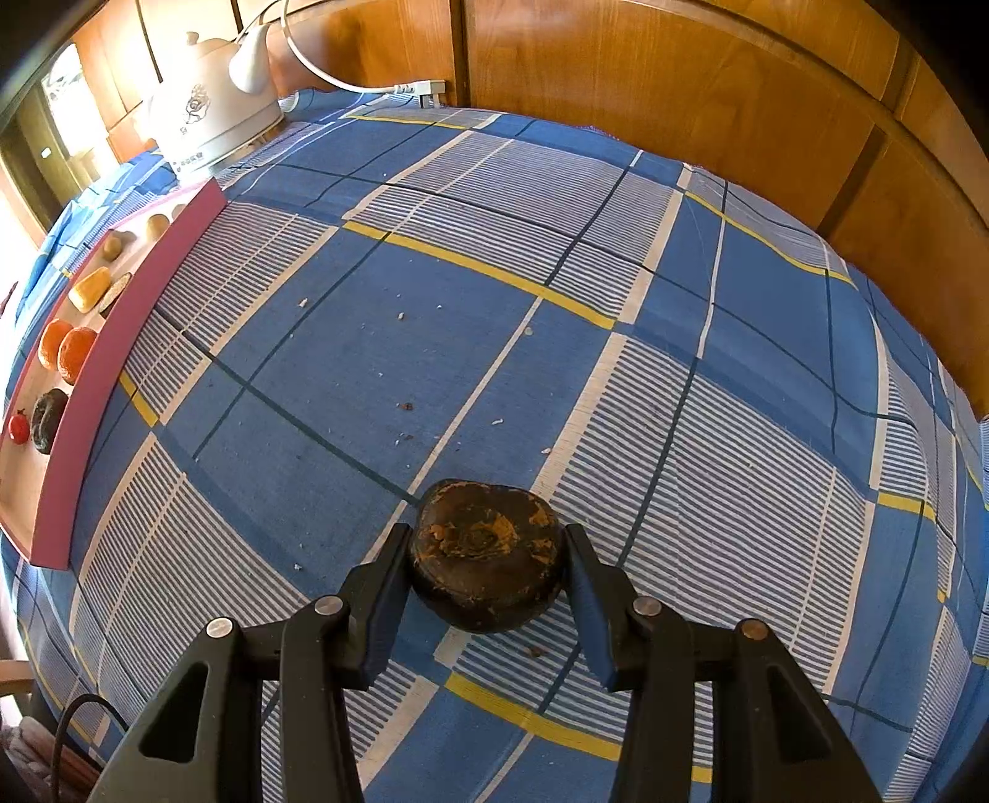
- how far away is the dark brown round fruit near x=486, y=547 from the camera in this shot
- 10.2 cm
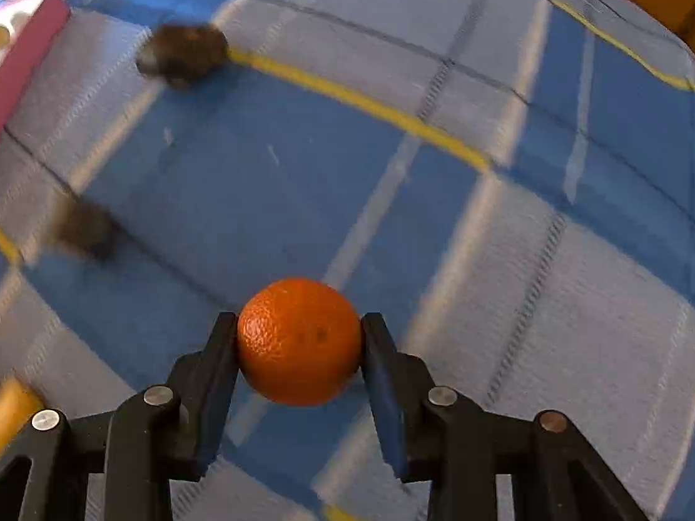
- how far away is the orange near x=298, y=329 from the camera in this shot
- 10.0 cm
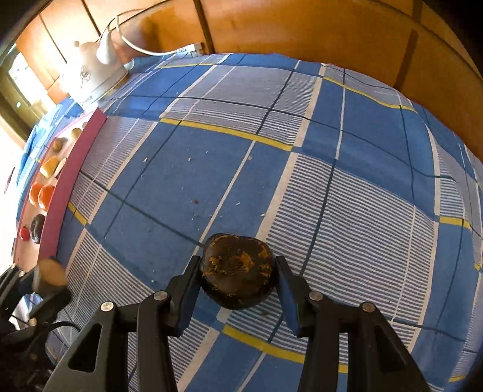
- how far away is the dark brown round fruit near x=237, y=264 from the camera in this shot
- 10.3 cm
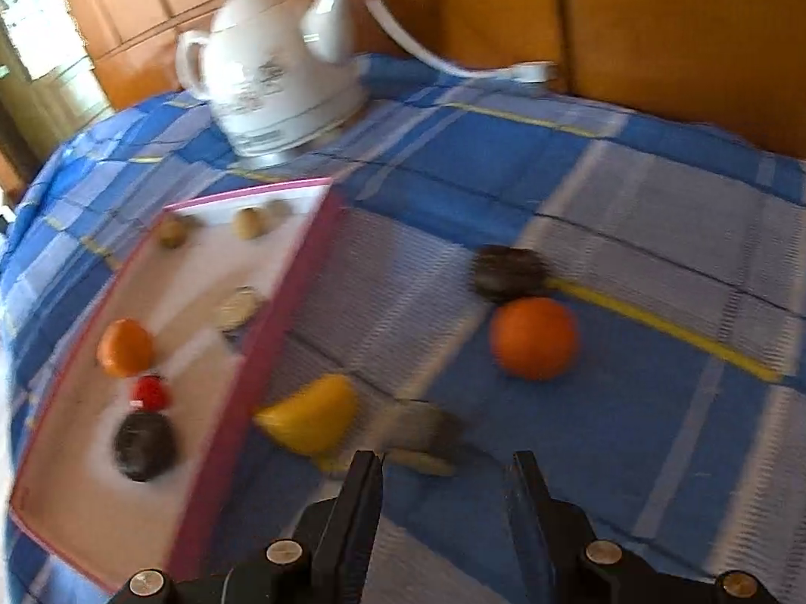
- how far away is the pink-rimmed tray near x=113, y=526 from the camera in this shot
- 21.9 cm
